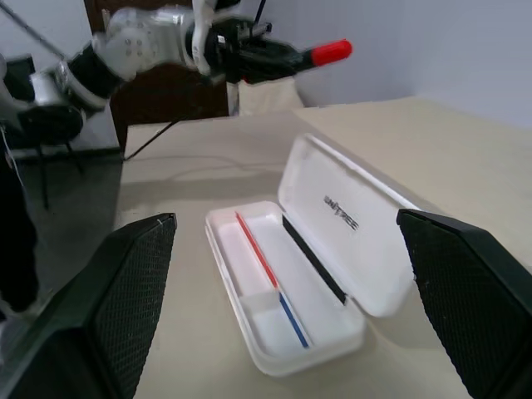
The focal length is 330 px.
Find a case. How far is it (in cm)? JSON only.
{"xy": [331, 244], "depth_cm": 28.6}
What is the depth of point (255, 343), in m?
0.23
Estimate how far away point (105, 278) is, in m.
0.06
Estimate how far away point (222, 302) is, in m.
0.27
